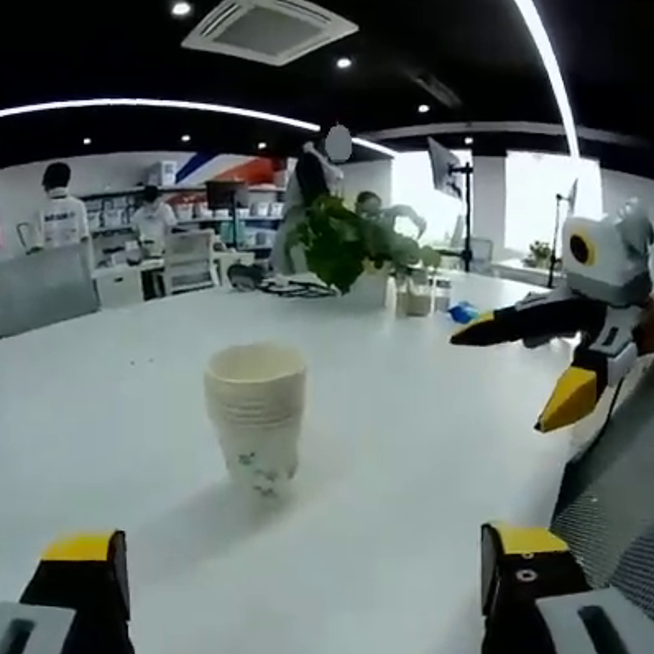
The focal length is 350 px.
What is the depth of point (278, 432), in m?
0.23
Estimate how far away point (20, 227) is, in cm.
322.2
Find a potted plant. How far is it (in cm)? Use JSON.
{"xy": [347, 245], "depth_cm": 80.1}
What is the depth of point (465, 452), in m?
0.32
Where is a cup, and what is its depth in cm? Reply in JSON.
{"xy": [245, 386], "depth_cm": 21.5}
